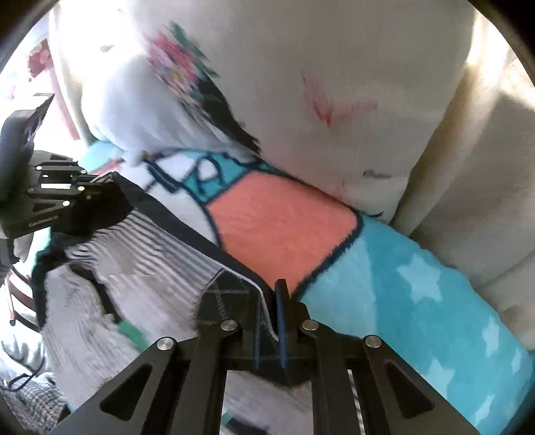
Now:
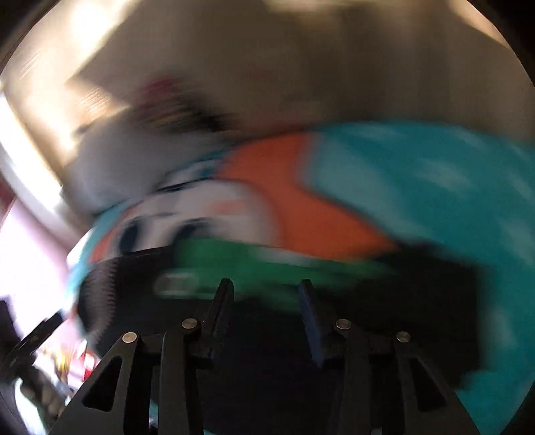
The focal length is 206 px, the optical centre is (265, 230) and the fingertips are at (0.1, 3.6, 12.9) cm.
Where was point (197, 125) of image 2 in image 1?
[214, 120]
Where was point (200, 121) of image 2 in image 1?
[220, 120]
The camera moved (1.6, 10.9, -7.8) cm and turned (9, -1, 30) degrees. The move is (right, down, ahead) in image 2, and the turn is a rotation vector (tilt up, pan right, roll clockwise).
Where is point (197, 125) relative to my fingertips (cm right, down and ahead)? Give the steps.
Same point in image 1: (214, 120)
Lens distortion: too large to triangulate
Depth by eye ≈ 26.2 cm
Right of the camera ≈ -10.0 cm
Down from the camera ≈ -15.3 cm
Offset = (right, down, depth) - fingertips = (-10.0, -15.3, 26.2) - (0.1, 3.6, 12.9) = (-10.1, -18.9, 13.3) cm
Is that point where the fingertips would close? no
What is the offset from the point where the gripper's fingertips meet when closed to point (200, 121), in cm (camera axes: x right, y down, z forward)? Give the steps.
Same point in image 1: (220, 120)
Lens distortion: too large to triangulate
Depth by eye ≈ 24.9 cm
Right of the camera ≈ -9.1 cm
Down from the camera ≈ -15.2 cm
Offset = (right, down, depth) - fingertips = (-9.1, -15.2, 24.9) - (0.1, 3.6, 12.9) = (-9.2, -18.8, 12.0) cm
Is that point where the fingertips would close? no
